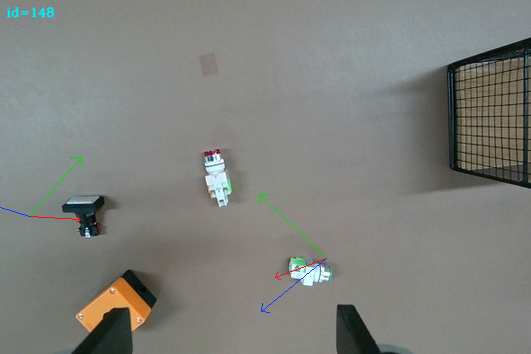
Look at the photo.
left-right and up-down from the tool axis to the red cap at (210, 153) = Left 60 mm, up 75 mm.
